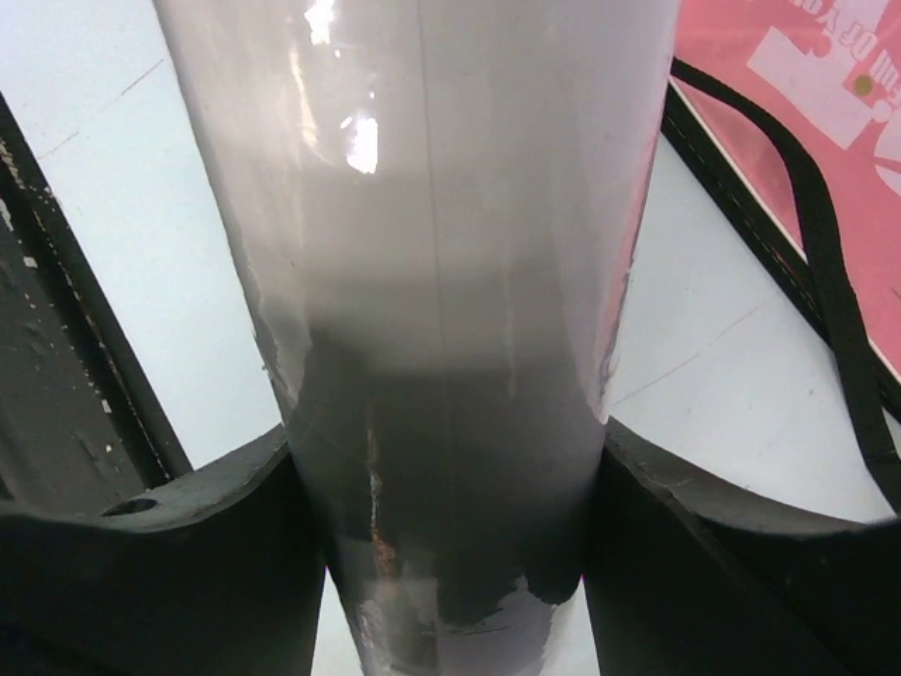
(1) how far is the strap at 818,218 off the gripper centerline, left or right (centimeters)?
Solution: My estimate is 21.0 centimeters to the right.
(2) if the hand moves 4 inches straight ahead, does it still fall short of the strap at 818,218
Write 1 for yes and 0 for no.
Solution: 1
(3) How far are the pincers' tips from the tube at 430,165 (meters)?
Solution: The fingertips are 0.098 meters from the tube at 430,165.
